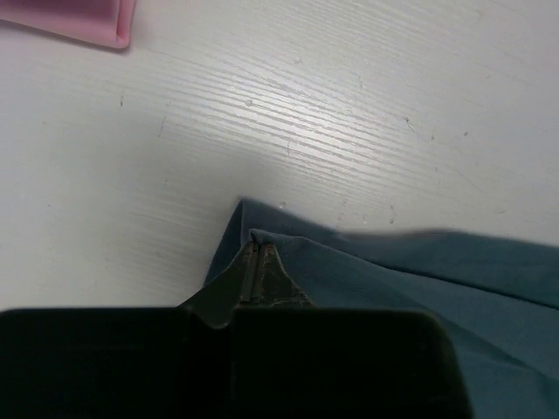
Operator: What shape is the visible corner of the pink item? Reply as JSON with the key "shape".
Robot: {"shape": "rounded"}
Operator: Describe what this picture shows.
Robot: A dark gripper is at the edge of a folded blue-grey cloth on a pale wood-grain surface, with part of a pink item in the top-left corner.
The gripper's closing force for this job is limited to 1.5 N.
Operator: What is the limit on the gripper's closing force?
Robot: 1.5 N
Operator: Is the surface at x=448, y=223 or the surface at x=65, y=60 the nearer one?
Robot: The surface at x=65, y=60.
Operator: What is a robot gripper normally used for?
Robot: It is used for grasping and holding objects so they can be moved.
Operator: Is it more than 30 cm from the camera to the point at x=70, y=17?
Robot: No
